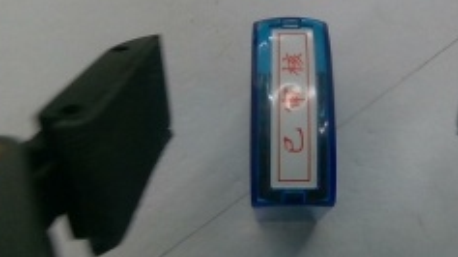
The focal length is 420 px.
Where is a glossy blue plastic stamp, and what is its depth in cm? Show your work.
Location: (292, 72)
Opposite edges: (252, 117), (333, 117)
Size in the image = 333 - 252 = 81 px
Actual size ≈ 1.8 cm
Depth = focal length × actual size / size in the image = 420 × 1.8 / 81 = 9.3 cm
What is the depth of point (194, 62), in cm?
15.8
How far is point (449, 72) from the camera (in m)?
0.159
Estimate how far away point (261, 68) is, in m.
0.097
